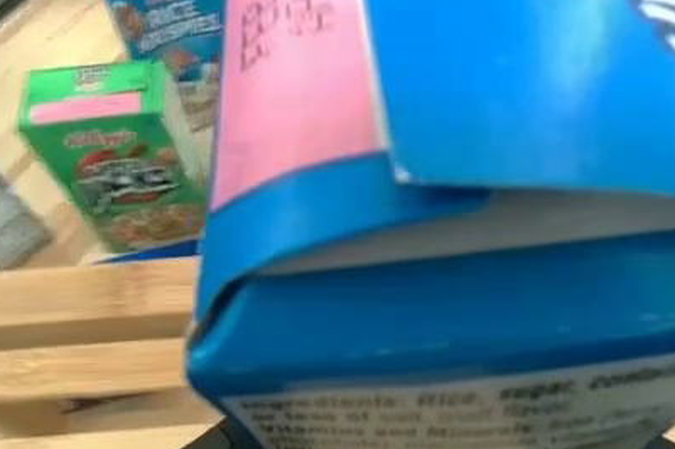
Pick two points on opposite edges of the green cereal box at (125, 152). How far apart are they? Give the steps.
Actual span: about 7.9 cm
Edges: (47, 168), (193, 140)
Apparent span = sqrt((193 - 47)^2 + (168 - 140)^2) = 149 px
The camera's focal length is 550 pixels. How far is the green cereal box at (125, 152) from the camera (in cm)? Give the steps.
Distance = focal length * actual span / apparent span = 550 * 7.9 / 149 = 29.2 cm
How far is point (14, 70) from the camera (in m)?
0.46
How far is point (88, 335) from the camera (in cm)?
17.0
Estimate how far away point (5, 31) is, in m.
0.48
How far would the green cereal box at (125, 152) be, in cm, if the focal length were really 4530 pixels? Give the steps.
Distance = focal length * actual span / apparent span = 4530 * 7.9 / 149 = 240.2 cm
